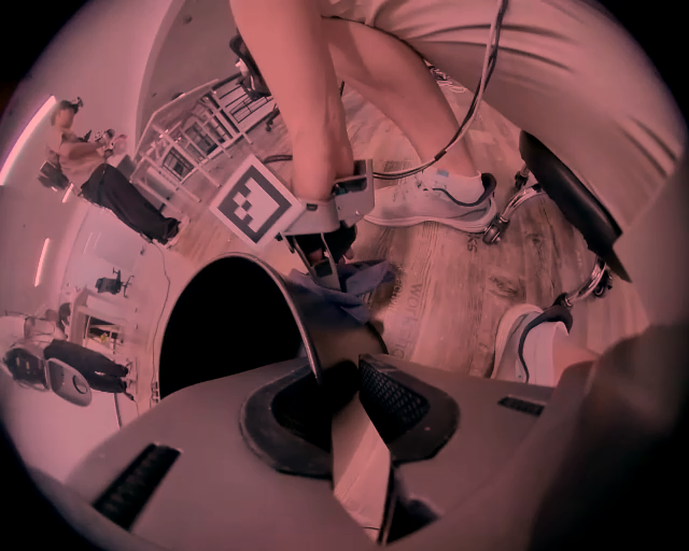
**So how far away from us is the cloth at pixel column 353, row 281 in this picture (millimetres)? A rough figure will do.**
231 millimetres

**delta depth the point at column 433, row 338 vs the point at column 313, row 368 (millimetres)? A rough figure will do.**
178 millimetres

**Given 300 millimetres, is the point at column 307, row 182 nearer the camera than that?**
yep

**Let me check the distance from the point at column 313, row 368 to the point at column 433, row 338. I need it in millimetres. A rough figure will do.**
255 millimetres

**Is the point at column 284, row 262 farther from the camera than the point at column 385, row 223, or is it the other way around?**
the point at column 284, row 262

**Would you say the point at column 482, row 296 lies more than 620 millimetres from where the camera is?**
nope

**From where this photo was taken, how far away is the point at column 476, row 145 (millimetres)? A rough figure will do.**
388 millimetres

